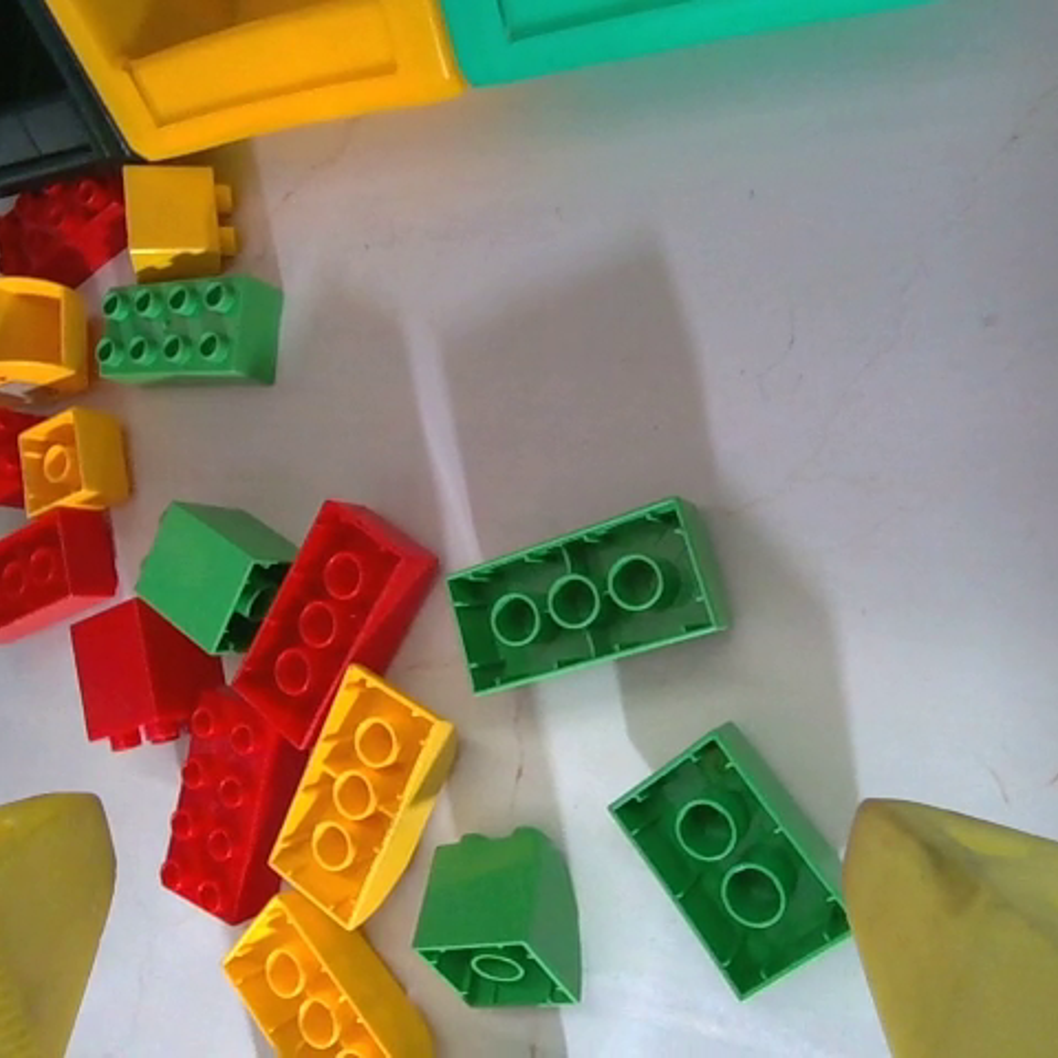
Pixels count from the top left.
To set a sponge in the same half of the image as the green brick @ [732, 849], should the robot put it in the left or right half?
Options: left | right
-> right
Of the two sideways gaps around the green brick @ [732, 849], is the gap to the left border the smaller one?
Options: no | yes
-> no
